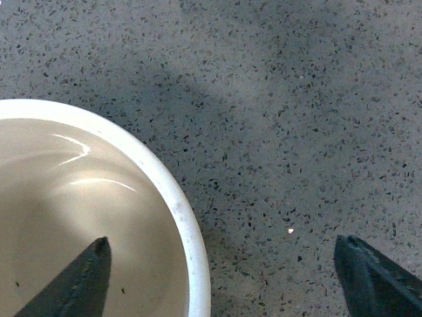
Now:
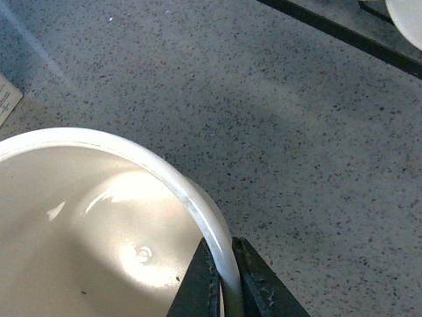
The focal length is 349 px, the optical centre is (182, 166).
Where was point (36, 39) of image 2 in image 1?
out of view
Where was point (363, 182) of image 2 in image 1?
[219, 85]
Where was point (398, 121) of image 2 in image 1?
[268, 11]
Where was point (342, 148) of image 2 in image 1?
[196, 43]
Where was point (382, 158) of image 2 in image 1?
[244, 55]
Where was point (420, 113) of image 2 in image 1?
[295, 0]
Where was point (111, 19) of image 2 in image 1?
out of view
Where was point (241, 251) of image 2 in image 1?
on the gripper
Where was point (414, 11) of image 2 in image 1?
out of view
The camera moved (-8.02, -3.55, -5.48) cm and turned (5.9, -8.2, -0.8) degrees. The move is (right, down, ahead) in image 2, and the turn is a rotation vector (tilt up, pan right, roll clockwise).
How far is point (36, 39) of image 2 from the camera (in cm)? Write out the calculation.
In image 1: out of view, so can't triangulate
Depth by eye ≈ 31.8 cm
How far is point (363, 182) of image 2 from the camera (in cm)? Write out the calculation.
In image 1: (219, 85)
Lens distortion: small
Corrected for the turn = (219, 85) rotated by (-5.9, 8.2, 0.8) degrees = (270, 121)
Shift in x = 270 - 363 = -93 px
Pixels from centre = 270 - 182 = 88 px
Depth = (focal length * move right - pixels from centre * move ahead) / shift = (349 * (-8.02) - 88 * (-5.48)) / (-93) = (-2798.98 - (-482.24)) / (-93) = -2316.74 / (-93) = 24.9 cm
